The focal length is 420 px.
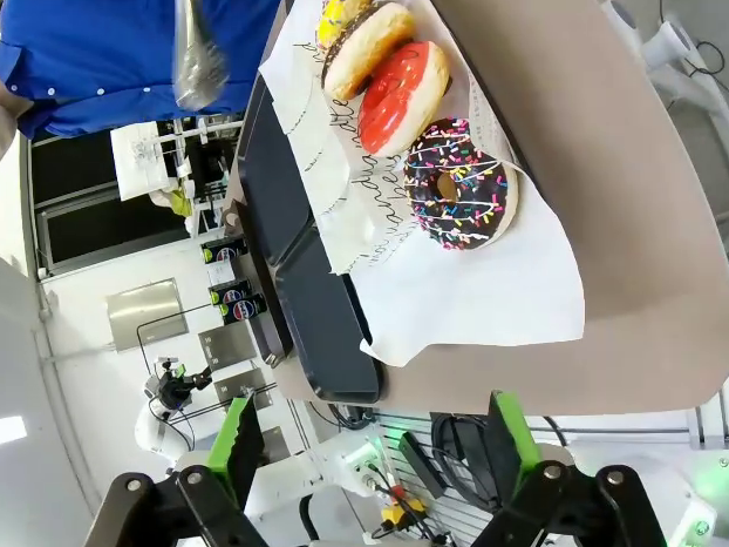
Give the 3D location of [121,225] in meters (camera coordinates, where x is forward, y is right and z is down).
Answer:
(3.216, -2.082, -0.418)

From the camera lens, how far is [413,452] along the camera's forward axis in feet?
2.750

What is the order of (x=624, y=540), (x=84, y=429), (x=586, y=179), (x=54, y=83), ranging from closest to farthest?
1. (x=624, y=540)
2. (x=586, y=179)
3. (x=54, y=83)
4. (x=84, y=429)

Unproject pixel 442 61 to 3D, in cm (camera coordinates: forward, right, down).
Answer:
(25.4, 5.1, -14.0)

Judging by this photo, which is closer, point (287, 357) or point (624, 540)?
point (624, 540)

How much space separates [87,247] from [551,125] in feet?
12.245

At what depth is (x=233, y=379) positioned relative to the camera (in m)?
3.263

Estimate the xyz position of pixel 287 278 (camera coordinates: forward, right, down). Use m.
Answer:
(0.819, -0.150, 0.010)

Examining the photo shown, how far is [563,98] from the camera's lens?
0.230 metres

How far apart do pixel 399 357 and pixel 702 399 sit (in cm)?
25.8

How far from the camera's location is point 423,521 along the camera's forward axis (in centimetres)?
88.1

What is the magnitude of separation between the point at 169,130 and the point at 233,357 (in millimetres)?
1840

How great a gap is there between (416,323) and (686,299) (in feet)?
0.759

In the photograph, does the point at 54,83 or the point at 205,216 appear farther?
the point at 205,216

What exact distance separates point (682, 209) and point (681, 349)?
0.267ft

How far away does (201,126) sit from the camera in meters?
2.751

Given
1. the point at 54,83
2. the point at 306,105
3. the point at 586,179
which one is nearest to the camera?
the point at 586,179

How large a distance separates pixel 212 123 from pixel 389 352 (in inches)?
113.18

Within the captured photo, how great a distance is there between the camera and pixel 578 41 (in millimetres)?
206

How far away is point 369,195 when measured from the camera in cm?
36.9

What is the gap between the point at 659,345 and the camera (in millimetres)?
211

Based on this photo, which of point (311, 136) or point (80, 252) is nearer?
point (311, 136)

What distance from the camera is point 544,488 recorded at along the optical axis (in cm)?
8.0
